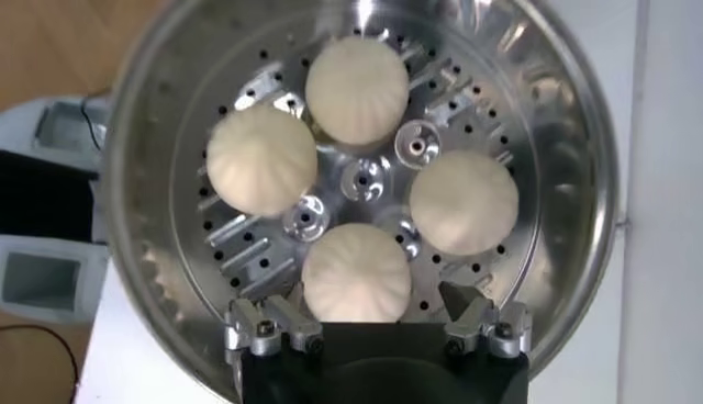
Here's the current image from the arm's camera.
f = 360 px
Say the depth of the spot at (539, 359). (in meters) 0.200
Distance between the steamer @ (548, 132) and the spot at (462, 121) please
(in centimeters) 6.2
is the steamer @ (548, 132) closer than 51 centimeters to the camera Yes
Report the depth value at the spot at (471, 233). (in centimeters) 23.8
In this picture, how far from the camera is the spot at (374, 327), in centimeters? 16.4
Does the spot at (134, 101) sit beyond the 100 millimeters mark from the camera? Yes
